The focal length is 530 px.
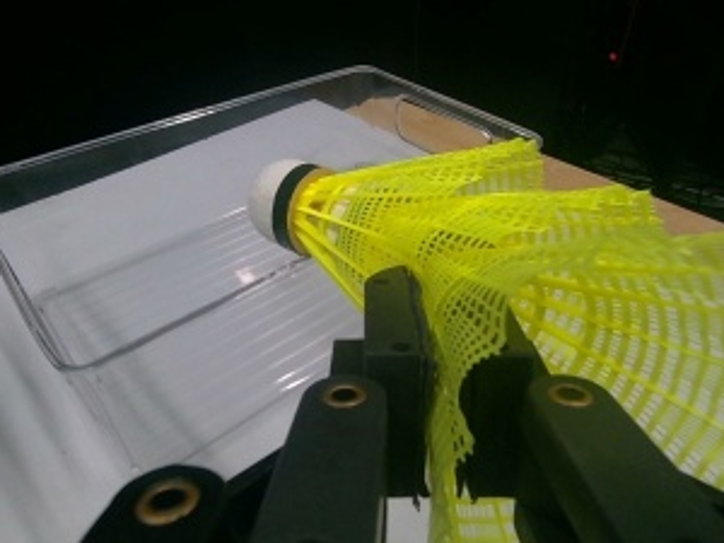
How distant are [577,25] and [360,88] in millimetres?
1137

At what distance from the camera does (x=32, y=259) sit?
1.093 ft

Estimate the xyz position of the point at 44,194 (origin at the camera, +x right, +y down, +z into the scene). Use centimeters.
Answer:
(-16.7, -4.1, 28.3)

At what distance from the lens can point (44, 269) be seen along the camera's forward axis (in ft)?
1.07

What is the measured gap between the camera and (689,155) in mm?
1402

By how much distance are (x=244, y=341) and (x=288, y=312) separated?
3.0cm

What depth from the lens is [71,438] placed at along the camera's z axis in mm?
236

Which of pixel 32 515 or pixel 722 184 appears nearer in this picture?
pixel 32 515

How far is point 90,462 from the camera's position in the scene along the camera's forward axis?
8.96 inches

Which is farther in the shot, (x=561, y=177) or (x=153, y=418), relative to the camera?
(x=561, y=177)

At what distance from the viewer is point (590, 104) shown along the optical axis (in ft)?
5.64

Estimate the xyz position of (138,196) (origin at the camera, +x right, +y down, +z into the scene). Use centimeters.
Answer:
(-16.3, -5.5, 39.0)

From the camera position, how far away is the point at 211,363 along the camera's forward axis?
0.879 ft

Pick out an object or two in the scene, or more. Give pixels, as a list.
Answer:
- clear tray (54, 314)
- shuttlecock (546, 278)

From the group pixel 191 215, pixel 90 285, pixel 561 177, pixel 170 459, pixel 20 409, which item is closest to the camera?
pixel 170 459

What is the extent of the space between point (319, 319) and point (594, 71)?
1763mm

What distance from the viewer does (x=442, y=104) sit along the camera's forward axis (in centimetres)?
33.3

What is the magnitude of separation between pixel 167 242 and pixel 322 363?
14.7cm
